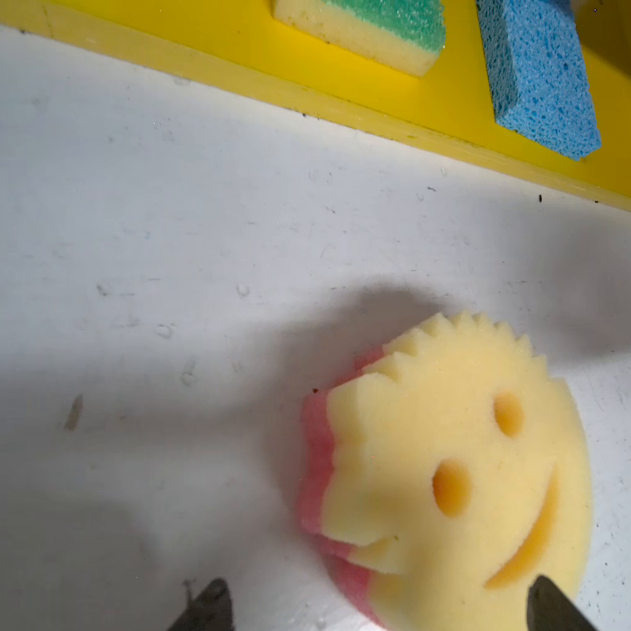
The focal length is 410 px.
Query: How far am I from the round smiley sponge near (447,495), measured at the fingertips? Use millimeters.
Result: 40 millimeters
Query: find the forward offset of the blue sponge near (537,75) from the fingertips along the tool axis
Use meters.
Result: 0.196 meters
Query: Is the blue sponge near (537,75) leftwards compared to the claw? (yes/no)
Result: no
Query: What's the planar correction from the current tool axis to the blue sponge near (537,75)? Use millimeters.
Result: right 84 millimeters, up 115 millimeters
